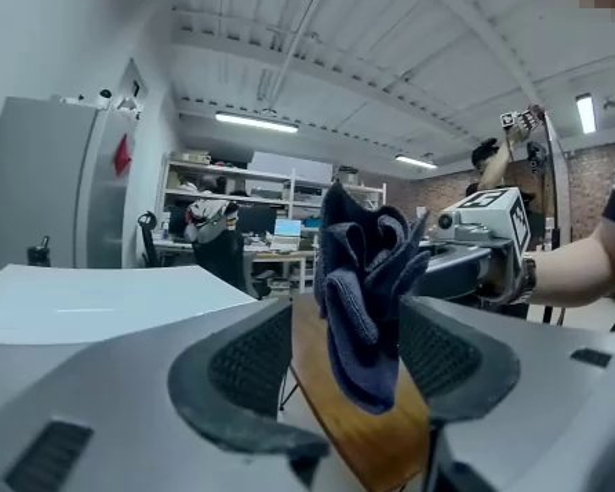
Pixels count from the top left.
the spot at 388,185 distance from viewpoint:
468.3 cm.
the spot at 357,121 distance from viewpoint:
307.1 cm.
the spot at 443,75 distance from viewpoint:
152.9 cm.
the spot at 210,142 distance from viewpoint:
341.0 cm.
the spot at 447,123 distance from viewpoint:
255.8 cm.
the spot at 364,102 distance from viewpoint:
244.0 cm.
